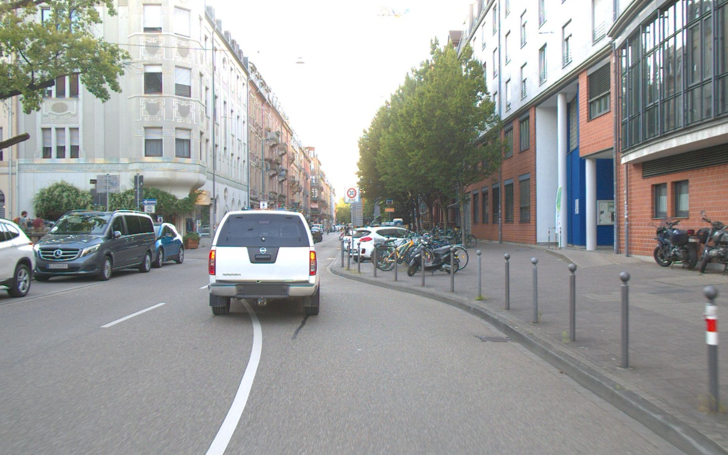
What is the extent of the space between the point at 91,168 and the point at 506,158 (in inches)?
1018

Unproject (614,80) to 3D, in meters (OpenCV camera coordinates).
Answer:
(8.85, -4.93, 22.29)

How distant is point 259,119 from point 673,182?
187 feet

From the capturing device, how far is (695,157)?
17.3 meters

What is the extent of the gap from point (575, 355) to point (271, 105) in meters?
73.1

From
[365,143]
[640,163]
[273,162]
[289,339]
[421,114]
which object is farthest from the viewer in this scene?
[273,162]

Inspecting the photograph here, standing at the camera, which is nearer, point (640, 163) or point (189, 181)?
point (640, 163)

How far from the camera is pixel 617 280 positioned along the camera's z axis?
14.6m

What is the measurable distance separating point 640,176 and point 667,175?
1.81 metres

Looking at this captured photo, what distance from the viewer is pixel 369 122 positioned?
2317 inches

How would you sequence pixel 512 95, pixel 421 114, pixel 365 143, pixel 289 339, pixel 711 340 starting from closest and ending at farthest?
1. pixel 711 340
2. pixel 289 339
3. pixel 421 114
4. pixel 512 95
5. pixel 365 143

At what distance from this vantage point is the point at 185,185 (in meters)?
40.1

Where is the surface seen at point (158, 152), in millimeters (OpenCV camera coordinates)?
(-12738, -4466, 39614)

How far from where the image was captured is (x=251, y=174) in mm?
64226

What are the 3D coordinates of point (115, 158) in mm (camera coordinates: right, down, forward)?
(-15464, -4112, 39670)

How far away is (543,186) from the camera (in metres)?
32.9

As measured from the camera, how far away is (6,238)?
42.3ft

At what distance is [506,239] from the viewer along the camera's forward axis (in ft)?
129

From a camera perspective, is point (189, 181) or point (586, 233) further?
point (189, 181)

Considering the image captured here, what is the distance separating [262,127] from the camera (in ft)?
239

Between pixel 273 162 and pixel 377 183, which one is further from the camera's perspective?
pixel 273 162

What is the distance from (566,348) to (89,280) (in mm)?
14584

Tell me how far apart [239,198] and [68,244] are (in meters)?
41.7
